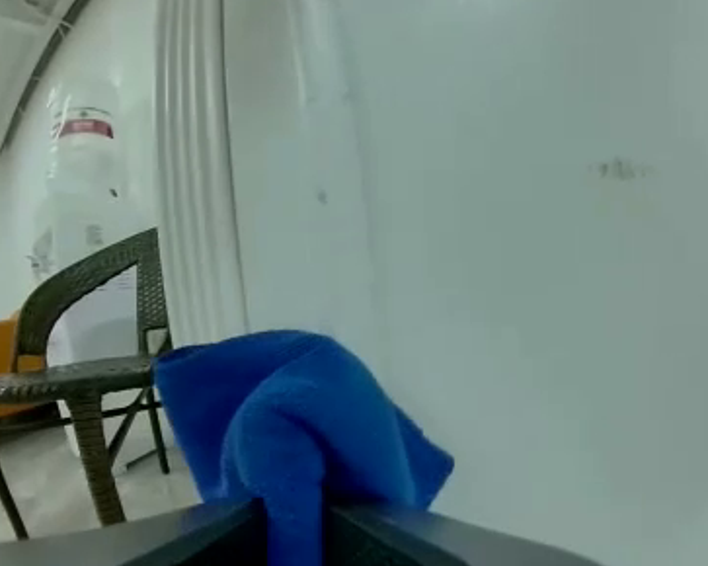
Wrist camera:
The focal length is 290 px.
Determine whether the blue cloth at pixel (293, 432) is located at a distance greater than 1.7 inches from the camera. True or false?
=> True
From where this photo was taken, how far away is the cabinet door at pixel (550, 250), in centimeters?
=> Roughly 8.3 centimeters
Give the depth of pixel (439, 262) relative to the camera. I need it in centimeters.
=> Roughly 9.3 centimeters
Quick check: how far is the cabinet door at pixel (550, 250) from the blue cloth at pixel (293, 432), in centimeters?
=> Roughly 9.7 centimeters
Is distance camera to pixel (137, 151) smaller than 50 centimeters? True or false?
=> False
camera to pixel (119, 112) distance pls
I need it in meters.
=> Roughly 0.818 meters
